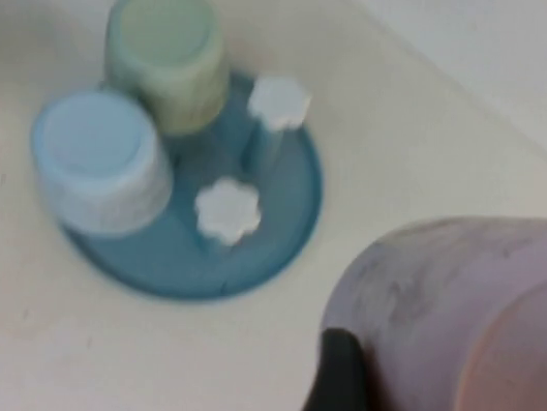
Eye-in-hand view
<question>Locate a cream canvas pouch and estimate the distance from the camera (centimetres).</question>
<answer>I can't find the cream canvas pouch in this picture.</answer>
